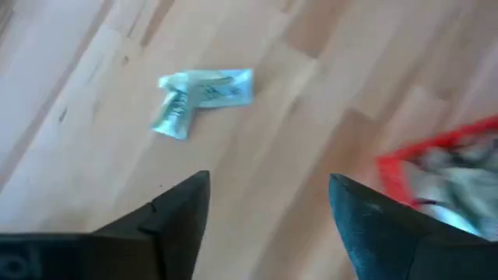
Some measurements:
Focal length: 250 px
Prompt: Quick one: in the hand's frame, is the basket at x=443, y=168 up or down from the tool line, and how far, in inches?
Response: Go 1.2 inches down.

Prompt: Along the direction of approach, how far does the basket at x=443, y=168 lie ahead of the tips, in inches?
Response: About 3.1 inches, forward only.

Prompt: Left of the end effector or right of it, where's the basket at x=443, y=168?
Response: The basket at x=443, y=168? right.

